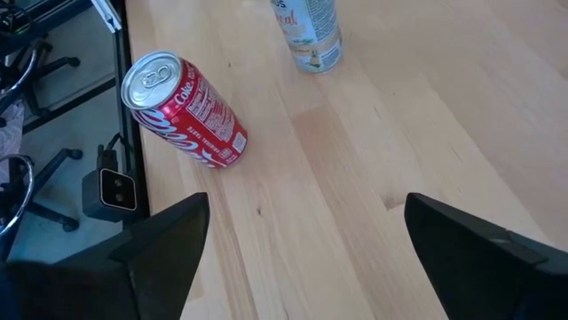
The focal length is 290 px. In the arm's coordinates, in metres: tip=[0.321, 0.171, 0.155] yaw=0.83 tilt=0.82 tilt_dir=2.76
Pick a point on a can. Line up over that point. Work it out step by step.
Can: at (178, 107)
Spot straight below the gripper: (362, 251)
Gap right in the picture ≈ -0.115 m
Gap up in the picture ≈ 0.097 m
Picture right, in the arm's axes = (cos(yaw), sin(yaw)) = (cos(0.83), sin(0.83)) = (0.675, 0.738)
Picture up, in the arm's axes = (-sin(yaw), cos(yaw)) = (-0.738, 0.675)
Move = gap right × picture right + gap up × picture up = -0.115 × (0.675, 0.738) + 0.097 × (-0.738, 0.675) = (-0.149, -0.019) m
Goal = tip + move = (0.321, 0.171) + (-0.149, -0.019) = (0.172, 0.152) m
Length of the move = √((-0.149)² + (-0.019)²) = 0.150 m
Lined up before moving (within 0.02 m)? 0.150 ≥ 0.02, so no
